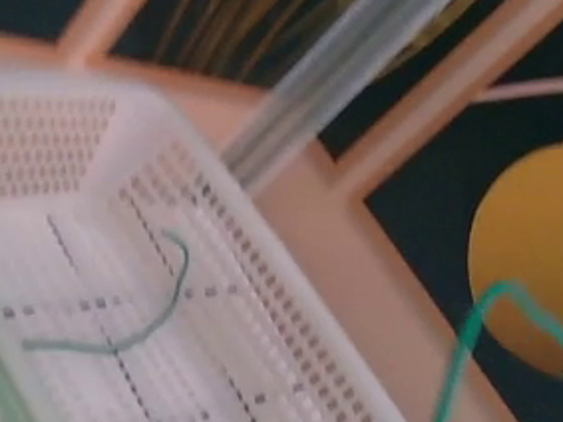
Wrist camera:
The distance between the lens and the point at column 253, row 321 is 57.5 cm.
Looking through the camera, the point at column 0, row 331 is about 35.0 cm away.
Measured from the camera, the point at column 446, row 64 is 68.0 cm away.
In this image, the depth of the point at column 490, row 343 is roughly 65.4 cm.
